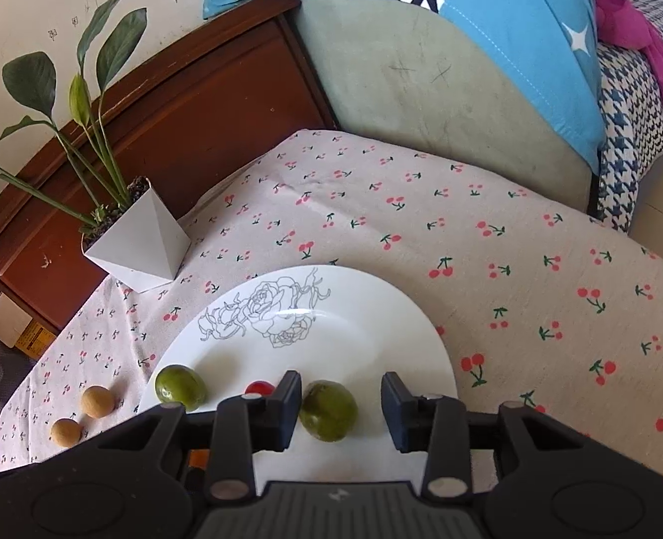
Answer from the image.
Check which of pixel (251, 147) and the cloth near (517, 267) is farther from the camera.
That's pixel (251, 147).
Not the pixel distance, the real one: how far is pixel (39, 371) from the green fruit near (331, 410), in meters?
Estimated: 0.407 m.
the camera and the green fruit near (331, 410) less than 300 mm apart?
Yes.
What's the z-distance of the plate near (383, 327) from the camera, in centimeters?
Depth: 19.4 cm.
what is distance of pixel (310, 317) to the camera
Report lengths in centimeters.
22.4 cm or so.
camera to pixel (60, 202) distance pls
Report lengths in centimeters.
It's 28.1 cm away.
